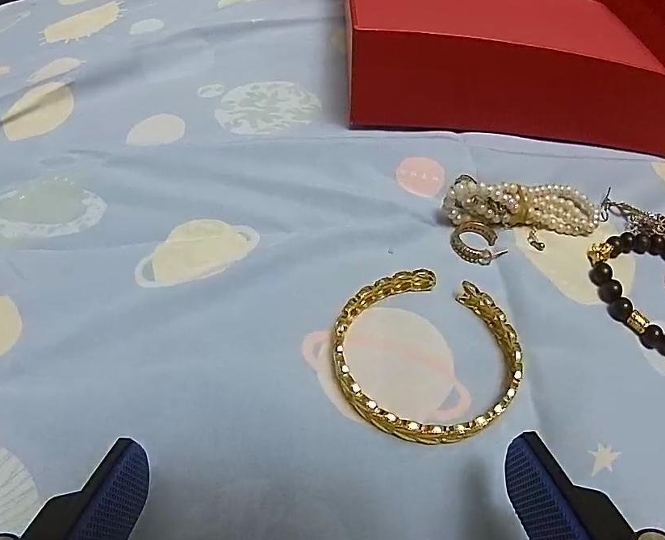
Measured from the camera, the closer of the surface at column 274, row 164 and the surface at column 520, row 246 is the surface at column 520, row 246.
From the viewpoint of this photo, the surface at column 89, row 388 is 14 cm away.
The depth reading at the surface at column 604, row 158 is 21 cm.
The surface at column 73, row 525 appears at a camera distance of 7 cm.
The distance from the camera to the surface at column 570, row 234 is 18 cm.
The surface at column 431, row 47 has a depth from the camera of 18 cm.
